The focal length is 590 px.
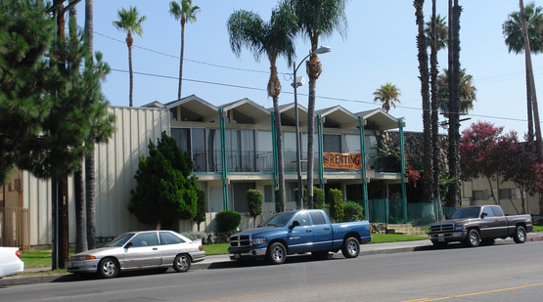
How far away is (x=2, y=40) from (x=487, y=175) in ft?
107

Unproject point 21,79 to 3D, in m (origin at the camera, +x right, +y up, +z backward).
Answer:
(-6.20, 1.77, -14.42)

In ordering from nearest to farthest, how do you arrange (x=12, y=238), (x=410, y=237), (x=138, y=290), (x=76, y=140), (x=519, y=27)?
1. (x=138, y=290)
2. (x=76, y=140)
3. (x=12, y=238)
4. (x=410, y=237)
5. (x=519, y=27)

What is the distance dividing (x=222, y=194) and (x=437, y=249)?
38.7 ft

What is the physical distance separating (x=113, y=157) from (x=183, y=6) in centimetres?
2709

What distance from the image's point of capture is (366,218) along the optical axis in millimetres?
33420

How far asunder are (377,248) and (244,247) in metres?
7.49

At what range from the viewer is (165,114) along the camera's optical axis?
1080 inches

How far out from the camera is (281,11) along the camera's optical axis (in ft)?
89.4

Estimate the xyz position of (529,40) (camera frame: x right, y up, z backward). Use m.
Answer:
(19.65, 8.42, -45.21)

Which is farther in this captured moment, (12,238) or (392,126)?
(392,126)

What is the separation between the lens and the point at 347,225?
20.1 m

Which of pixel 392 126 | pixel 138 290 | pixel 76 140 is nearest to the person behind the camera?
pixel 138 290

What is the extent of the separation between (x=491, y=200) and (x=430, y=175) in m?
13.2

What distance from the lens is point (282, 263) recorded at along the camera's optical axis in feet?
60.0

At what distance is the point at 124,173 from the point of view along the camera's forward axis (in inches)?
1029

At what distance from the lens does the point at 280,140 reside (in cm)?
2803

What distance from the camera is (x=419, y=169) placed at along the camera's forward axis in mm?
37379

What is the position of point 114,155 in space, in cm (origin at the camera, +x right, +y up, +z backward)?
(-691, -22, -2582)

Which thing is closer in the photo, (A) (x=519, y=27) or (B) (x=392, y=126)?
(B) (x=392, y=126)

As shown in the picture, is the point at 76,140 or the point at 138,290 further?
the point at 76,140

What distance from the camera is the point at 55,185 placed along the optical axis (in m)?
17.2

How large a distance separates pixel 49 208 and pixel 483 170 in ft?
89.9
